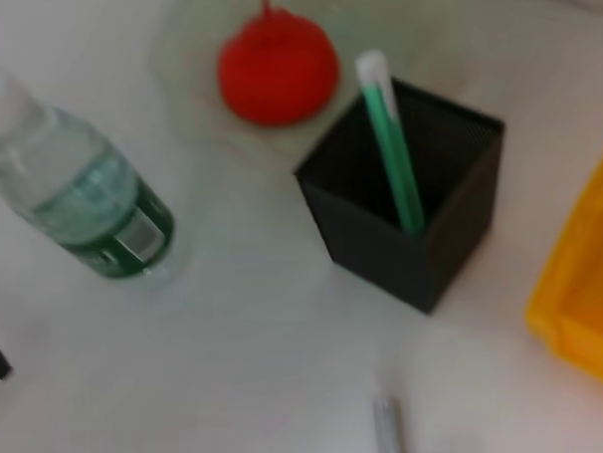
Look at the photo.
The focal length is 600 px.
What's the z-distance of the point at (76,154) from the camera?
29.8 centimeters
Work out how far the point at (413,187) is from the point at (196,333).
16.0 centimeters
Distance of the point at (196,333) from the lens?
37.3 centimeters
